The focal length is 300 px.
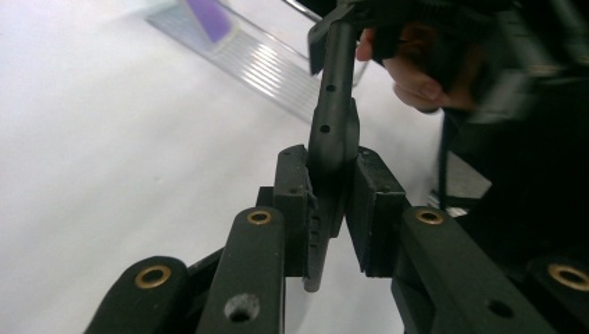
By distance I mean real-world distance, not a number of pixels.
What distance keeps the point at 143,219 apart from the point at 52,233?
5.6 cm

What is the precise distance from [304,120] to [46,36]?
10.69 inches

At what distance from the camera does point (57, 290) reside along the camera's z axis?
0.186 m

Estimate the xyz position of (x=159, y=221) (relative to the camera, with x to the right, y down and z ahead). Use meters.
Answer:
(-0.105, 0.042, 0.233)

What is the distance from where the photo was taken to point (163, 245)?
0.225m

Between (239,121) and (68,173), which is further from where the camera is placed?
(239,121)

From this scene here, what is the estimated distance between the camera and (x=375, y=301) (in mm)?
267

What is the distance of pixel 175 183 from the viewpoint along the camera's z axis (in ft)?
0.841

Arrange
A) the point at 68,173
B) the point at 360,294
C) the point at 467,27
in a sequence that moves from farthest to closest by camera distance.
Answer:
1. the point at 360,294
2. the point at 68,173
3. the point at 467,27

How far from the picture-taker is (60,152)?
0.234 m

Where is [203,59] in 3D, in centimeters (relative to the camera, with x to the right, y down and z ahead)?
(-10.8, -12.7, 35.5)

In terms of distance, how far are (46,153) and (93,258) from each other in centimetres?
9.3

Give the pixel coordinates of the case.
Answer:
(334, 131)

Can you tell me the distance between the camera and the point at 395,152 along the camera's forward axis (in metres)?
0.398

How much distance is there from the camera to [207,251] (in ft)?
0.770

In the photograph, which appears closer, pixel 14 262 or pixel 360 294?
pixel 14 262

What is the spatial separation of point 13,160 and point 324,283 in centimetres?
25.6

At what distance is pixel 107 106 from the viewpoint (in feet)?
0.892
